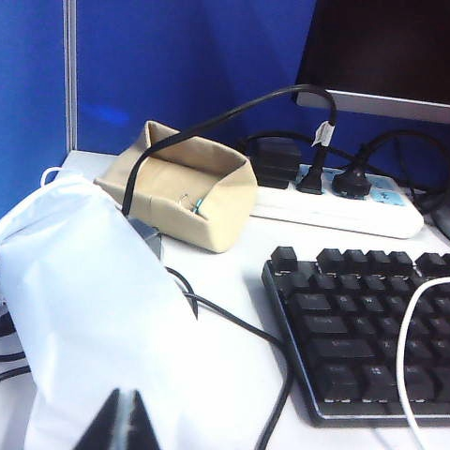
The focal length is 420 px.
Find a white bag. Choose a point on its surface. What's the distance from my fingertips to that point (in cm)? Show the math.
Where the fingertips would meet: at (125, 396), depth: about 9.5 cm
White bag: at (106, 322), depth: about 23.8 cm
Ahead = object depth - fingertip depth = 23.8 - 9.5 = 14.3 cm
Right of the fingertips: about -2.5 cm
Down from the fingertips: about 1.6 cm
Distance = sqrt(ahead^2 + right^2 + down^2) = sqrt(14.3^2 + (-2.5)^2 + 1.6^2) = 14.6 cm
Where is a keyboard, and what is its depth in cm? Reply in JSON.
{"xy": [339, 304], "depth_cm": 29.6}
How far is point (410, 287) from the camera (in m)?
0.32
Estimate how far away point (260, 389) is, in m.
0.28
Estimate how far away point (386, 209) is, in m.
0.45
